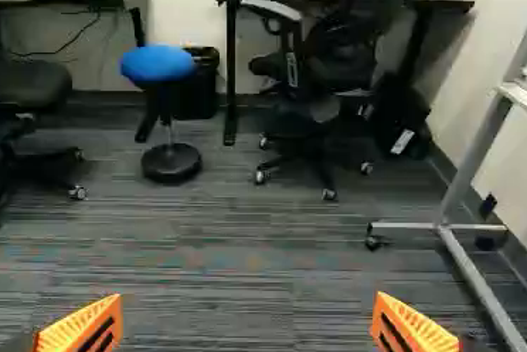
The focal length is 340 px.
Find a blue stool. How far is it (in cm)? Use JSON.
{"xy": [157, 70], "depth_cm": 137.5}
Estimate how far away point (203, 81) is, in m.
2.21
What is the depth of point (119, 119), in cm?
230.4
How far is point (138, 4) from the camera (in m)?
1.89
